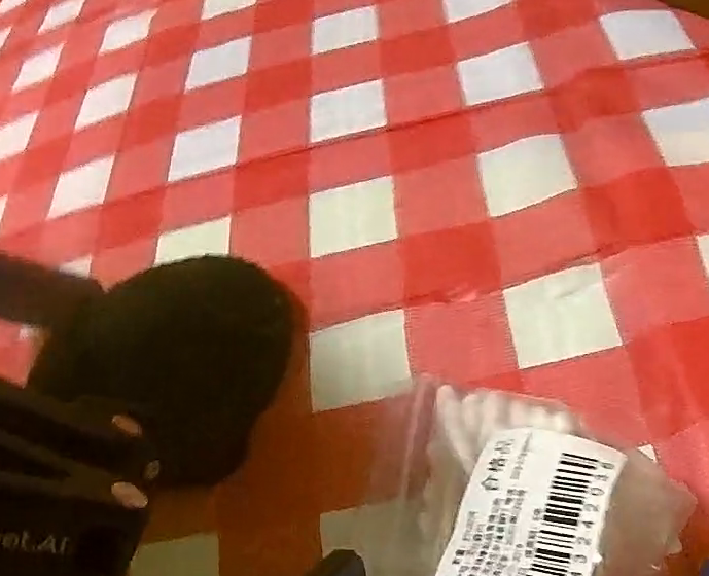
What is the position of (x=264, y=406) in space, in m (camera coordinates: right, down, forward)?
(-0.024, 0.030, 0.199)

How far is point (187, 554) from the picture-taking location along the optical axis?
0.184m

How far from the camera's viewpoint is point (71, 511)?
0.374 ft

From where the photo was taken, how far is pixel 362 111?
26.4 cm

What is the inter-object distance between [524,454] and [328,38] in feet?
0.724

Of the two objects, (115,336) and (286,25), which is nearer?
(115,336)

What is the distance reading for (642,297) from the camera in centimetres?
18.5

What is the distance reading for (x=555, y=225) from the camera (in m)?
0.208

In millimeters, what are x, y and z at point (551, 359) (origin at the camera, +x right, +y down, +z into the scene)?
(48, 17, 184)

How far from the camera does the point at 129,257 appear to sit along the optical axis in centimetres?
25.3

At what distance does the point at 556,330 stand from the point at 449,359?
28mm

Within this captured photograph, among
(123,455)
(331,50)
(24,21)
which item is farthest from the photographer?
(24,21)

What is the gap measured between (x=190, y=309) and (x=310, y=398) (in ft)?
0.133

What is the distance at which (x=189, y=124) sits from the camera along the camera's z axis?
0.950ft

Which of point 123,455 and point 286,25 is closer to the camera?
point 123,455

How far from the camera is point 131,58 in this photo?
33.8cm

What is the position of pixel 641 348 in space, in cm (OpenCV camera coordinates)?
(6.9, 1.4, 17.7)

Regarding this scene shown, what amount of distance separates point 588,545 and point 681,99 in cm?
16.5

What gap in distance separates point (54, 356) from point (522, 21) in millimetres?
196

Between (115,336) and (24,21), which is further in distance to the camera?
(24,21)

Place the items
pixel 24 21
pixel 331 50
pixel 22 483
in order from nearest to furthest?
1. pixel 22 483
2. pixel 331 50
3. pixel 24 21

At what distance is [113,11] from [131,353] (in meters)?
0.251

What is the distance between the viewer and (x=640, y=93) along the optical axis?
0.752 feet
